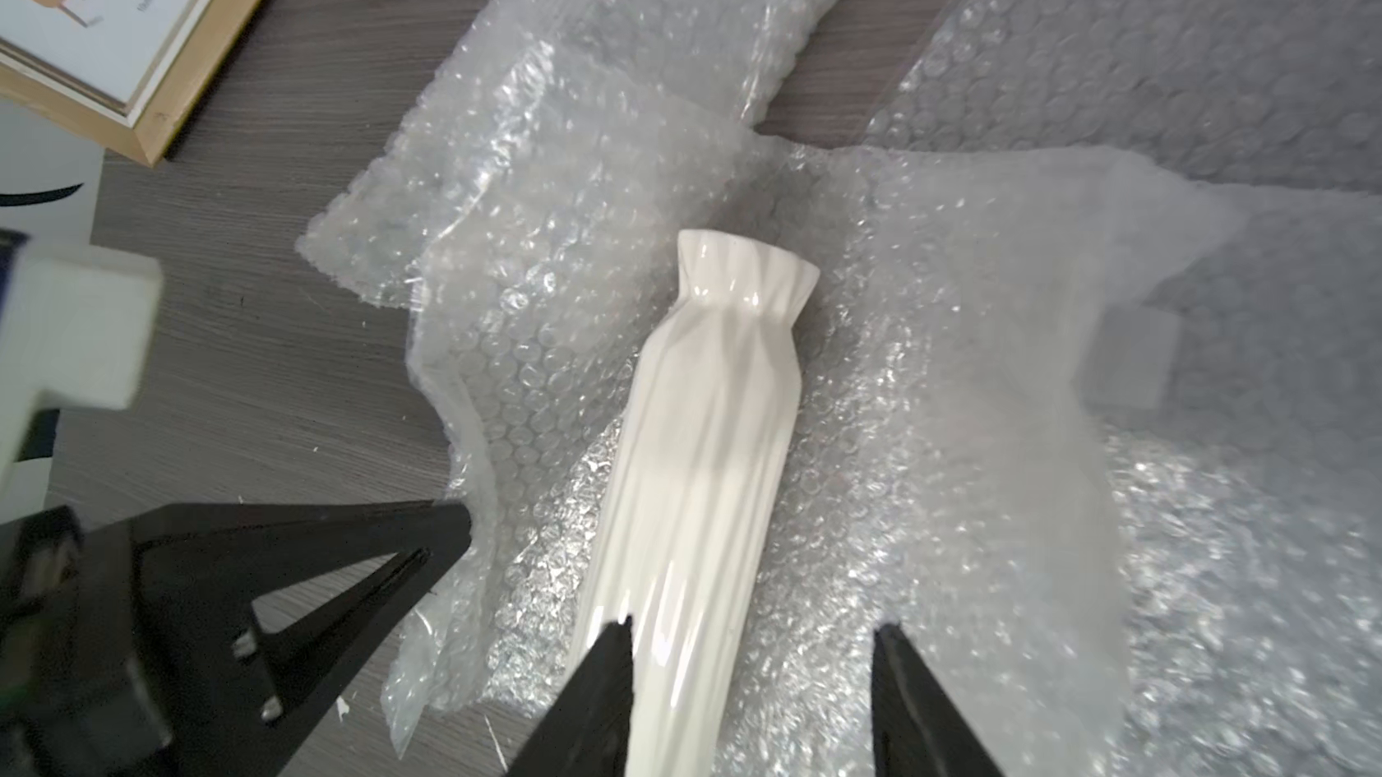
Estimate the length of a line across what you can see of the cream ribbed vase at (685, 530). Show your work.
Physical span ≈ 5.3 cm
Edges: (601, 510), (761, 549)
Apparent span = √((761 − 601)² + (549 − 510)²) = 165 px
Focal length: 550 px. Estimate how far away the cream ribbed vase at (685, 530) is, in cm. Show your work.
Distance from the camera = focal length × physical span ÷ apparent span = 550 × 5.3 ÷ 165 = 17.7 cm
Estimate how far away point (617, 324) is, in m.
0.197
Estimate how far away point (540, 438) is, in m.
0.206
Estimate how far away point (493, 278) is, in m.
0.173
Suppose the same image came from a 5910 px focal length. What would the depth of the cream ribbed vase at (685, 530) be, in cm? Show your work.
Distance from the camera = focal length × physical span ÷ apparent span = 5910 × 5.3 ÷ 165 = 189.8 cm
